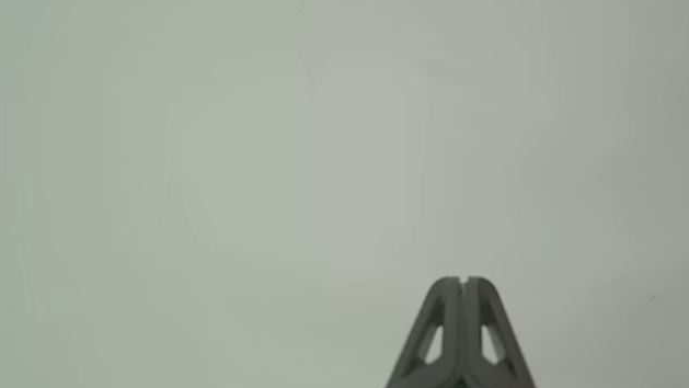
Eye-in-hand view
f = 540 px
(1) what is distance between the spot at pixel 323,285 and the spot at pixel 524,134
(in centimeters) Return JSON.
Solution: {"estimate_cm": 29}
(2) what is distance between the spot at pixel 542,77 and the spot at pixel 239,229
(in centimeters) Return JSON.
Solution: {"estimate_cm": 36}
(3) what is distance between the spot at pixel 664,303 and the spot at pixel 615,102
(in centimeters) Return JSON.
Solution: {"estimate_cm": 27}
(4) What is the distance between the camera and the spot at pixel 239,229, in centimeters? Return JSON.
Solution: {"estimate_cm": 63}
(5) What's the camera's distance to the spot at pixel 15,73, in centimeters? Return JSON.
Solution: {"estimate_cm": 59}
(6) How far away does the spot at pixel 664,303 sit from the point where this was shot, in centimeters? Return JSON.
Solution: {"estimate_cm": 59}
